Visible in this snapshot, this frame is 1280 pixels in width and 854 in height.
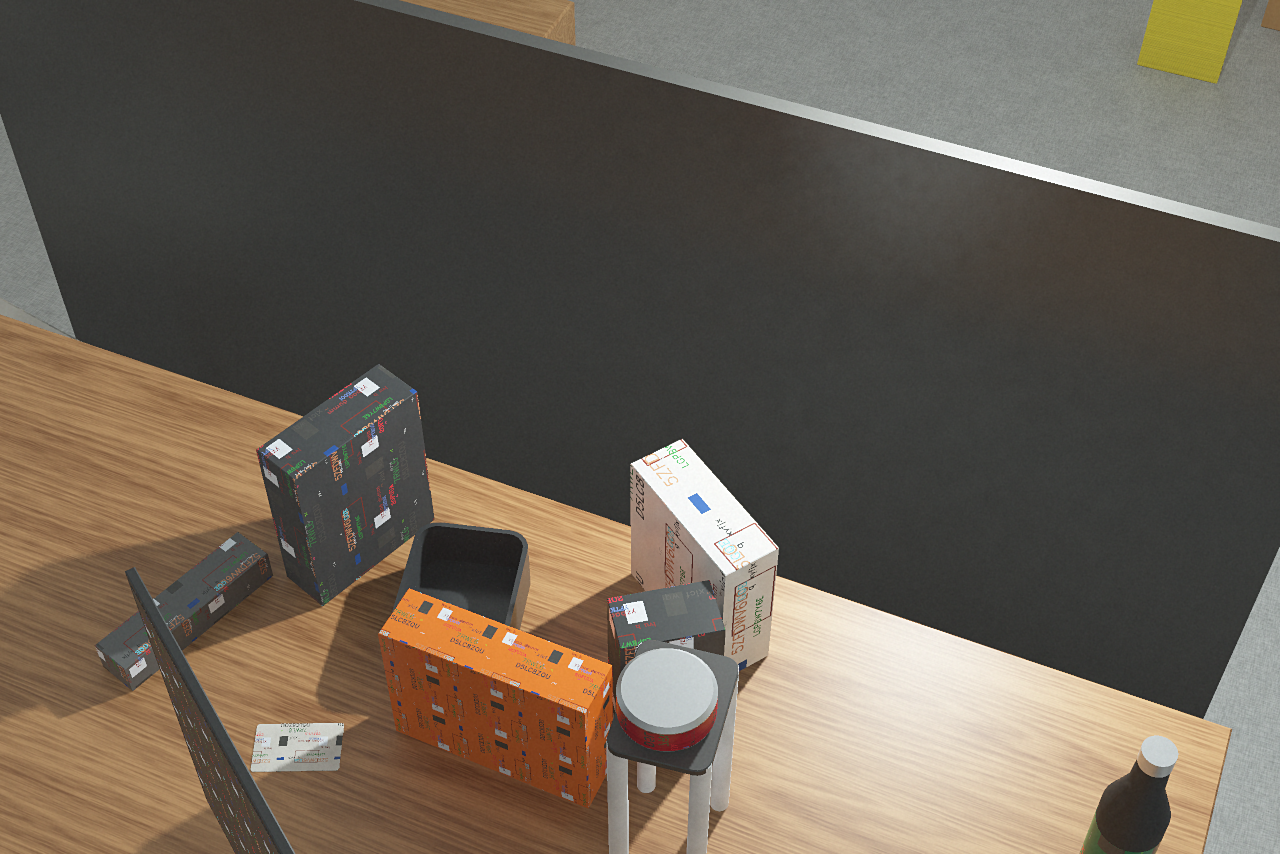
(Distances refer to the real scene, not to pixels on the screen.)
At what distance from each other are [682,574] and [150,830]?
56.4cm

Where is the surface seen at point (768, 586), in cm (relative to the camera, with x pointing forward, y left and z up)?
(168.3, -12.5, -15.5)

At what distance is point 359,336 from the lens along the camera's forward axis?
2.347m

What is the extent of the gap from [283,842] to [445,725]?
20.56 inches

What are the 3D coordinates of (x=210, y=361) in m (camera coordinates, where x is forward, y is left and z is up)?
(2.536, 0.629, 0.096)

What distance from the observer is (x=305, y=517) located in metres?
1.712

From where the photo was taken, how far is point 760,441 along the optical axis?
2.163 meters

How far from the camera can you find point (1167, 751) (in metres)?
1.436

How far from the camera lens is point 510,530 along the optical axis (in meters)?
1.811

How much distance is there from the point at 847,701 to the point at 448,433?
87.1 centimetres

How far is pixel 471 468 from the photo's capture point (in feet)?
8.061

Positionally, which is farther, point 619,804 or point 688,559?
point 688,559

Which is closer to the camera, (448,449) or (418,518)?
(418,518)

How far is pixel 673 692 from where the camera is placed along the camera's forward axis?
1.436 m

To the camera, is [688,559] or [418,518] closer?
[688,559]

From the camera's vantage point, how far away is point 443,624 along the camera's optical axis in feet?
5.253

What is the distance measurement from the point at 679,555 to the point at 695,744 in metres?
0.295
